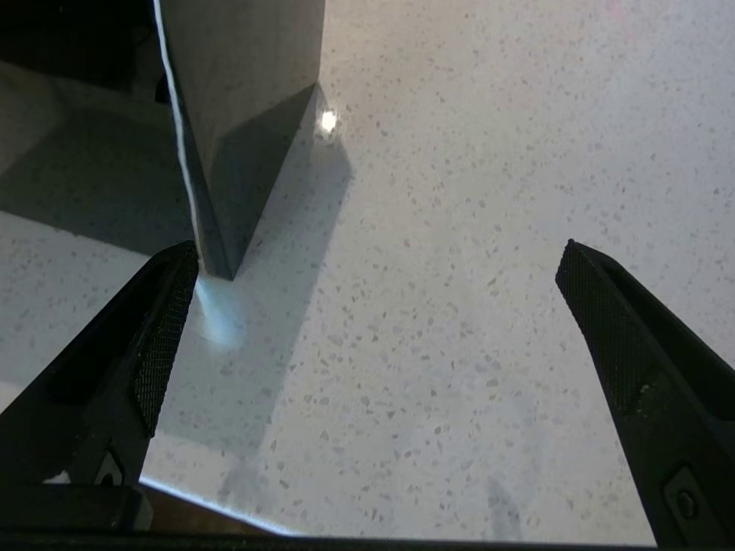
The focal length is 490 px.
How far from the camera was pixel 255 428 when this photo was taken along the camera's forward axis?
0.191 meters

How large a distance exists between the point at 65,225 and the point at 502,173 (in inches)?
8.25

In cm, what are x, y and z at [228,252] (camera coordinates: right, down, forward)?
(-5.5, -0.9, 19.1)

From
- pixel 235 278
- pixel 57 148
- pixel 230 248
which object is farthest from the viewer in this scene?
pixel 235 278

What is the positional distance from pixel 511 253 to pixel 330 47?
15.6 centimetres

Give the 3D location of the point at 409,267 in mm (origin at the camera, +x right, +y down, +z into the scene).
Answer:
(19, -4, 228)

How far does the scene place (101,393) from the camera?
0.242 ft

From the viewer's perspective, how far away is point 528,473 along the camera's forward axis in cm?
19.8

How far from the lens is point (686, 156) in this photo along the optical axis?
276 mm

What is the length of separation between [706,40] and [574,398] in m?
0.258

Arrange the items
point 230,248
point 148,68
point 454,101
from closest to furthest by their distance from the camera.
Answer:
point 148,68 → point 230,248 → point 454,101

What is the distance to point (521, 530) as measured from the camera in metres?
0.189

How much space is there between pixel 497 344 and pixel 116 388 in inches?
6.80

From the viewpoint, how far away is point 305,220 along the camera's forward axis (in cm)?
23.2

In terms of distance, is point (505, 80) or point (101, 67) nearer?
point (101, 67)

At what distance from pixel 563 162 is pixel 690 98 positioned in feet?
0.331

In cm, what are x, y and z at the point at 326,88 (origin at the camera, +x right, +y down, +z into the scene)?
(-2.3, -10.2, 26.8)

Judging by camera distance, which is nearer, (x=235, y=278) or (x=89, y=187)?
(x=89, y=187)

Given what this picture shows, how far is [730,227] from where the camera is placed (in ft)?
0.851

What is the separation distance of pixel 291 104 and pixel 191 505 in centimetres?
17.3

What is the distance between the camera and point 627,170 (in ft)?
0.874

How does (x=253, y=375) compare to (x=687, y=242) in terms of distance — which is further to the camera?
(x=687, y=242)

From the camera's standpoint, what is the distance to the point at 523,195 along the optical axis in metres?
0.252
